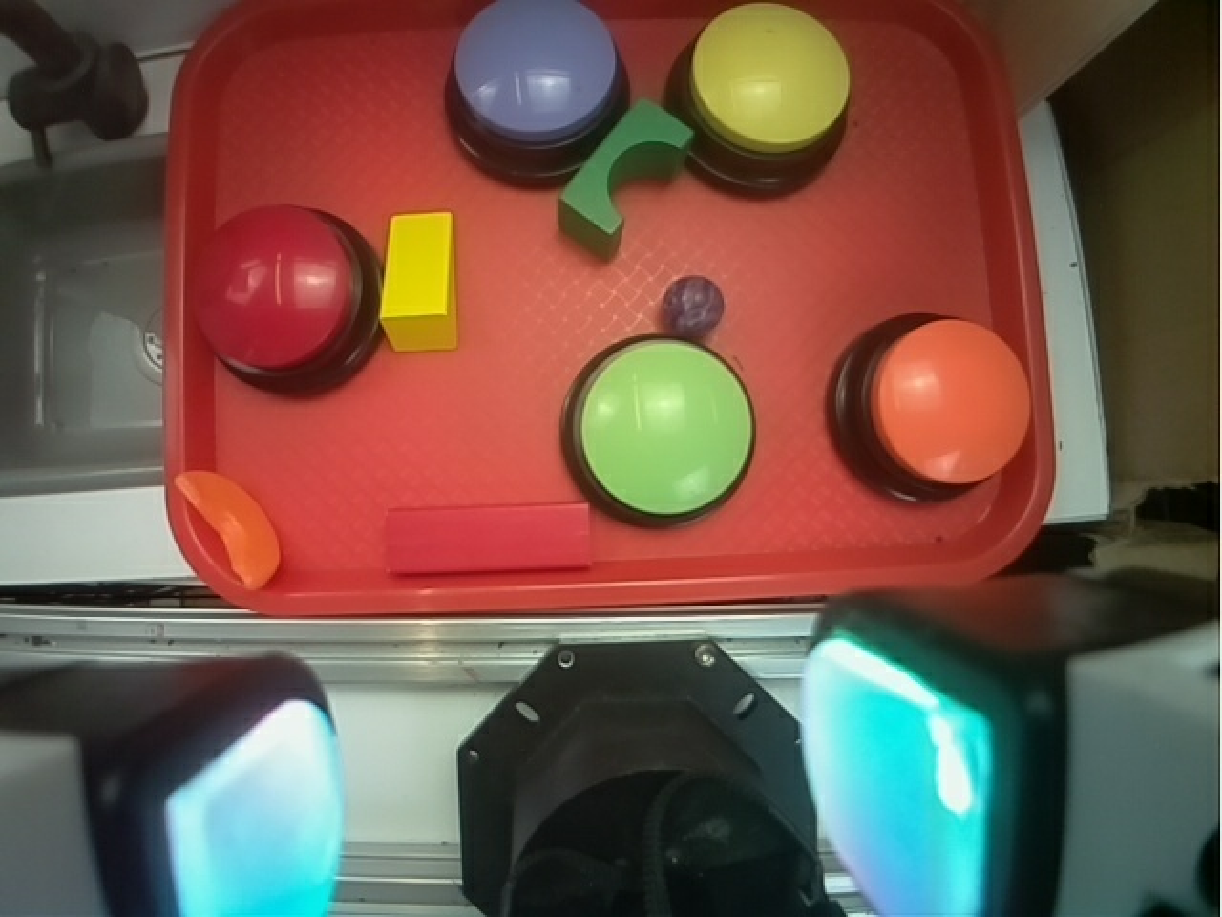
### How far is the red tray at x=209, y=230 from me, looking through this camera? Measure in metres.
0.293 m.

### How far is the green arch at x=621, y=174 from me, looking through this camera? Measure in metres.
0.283 m.

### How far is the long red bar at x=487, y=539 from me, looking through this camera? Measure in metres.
0.276 m.

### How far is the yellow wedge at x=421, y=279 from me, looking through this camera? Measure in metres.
0.275 m.

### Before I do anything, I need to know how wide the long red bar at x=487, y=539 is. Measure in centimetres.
2.8 cm.

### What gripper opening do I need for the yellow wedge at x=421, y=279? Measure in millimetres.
32 mm.

